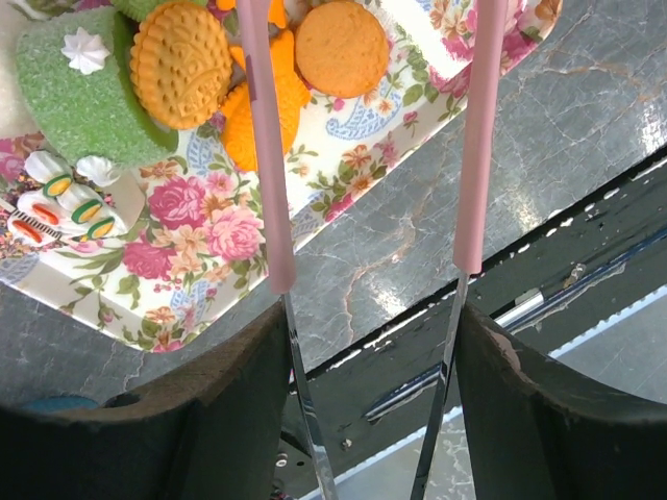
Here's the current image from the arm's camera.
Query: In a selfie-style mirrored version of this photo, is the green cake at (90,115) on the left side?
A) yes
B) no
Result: B) no
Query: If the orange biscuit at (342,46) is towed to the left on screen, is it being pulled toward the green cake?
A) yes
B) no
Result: A) yes
